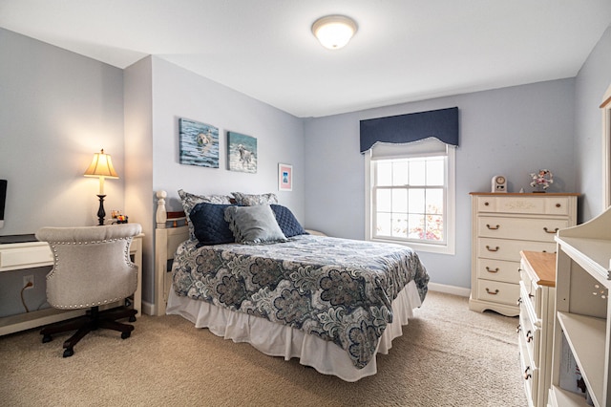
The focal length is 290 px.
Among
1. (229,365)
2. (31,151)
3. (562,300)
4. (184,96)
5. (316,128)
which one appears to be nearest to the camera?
(562,300)

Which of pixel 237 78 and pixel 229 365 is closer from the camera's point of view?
pixel 229 365

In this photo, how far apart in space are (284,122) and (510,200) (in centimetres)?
309

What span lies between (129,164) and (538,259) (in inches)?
142

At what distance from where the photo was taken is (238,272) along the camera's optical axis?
2.29 m

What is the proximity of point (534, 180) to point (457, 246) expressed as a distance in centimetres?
109

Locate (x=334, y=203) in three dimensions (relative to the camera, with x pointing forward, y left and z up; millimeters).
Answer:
(4547, -458, 8)

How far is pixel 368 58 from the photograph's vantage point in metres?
2.73

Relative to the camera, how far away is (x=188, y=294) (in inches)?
102

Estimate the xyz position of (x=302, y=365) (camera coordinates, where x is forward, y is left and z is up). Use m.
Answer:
(1.99, 0.02, -1.11)

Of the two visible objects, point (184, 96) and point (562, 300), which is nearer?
point (562, 300)

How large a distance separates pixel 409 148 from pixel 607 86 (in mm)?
1994

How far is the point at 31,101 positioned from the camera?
2.52 metres

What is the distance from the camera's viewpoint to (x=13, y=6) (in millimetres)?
2072

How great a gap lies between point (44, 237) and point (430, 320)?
3204 mm

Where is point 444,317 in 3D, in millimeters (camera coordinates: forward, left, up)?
(2844, -1366, -1122)

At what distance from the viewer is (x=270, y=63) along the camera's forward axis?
2854mm

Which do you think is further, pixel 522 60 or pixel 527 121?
pixel 527 121

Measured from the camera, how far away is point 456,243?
142 inches

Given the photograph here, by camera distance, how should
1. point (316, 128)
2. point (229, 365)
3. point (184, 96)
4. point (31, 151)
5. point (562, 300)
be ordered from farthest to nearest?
1. point (316, 128)
2. point (184, 96)
3. point (31, 151)
4. point (229, 365)
5. point (562, 300)

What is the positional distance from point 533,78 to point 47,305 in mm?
5314

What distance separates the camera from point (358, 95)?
146 inches

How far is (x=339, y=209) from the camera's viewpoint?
177 inches
